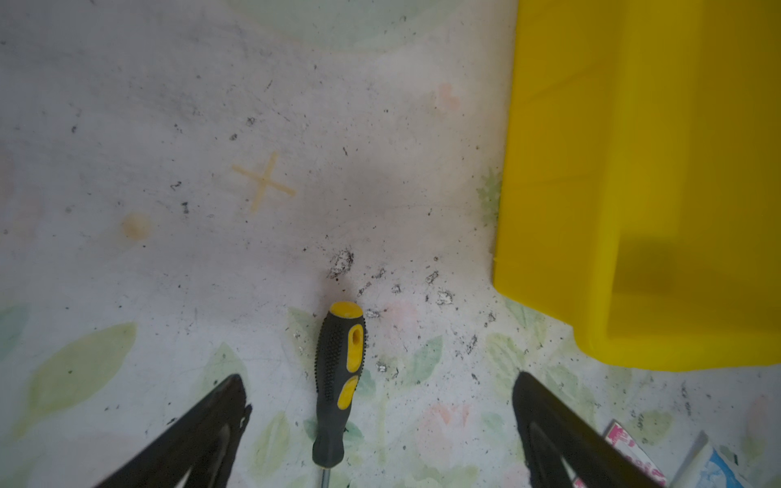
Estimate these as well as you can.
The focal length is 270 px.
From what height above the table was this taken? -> 16.1 cm
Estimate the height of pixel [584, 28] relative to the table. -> 5.5 cm
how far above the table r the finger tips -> 7.2 cm
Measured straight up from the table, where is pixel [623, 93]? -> 7.3 cm
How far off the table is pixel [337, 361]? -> 2.0 cm
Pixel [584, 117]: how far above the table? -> 6.0 cm
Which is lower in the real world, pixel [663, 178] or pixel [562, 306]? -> Pixel [663, 178]
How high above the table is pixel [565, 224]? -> 5.7 cm
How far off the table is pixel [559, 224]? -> 5.4 cm
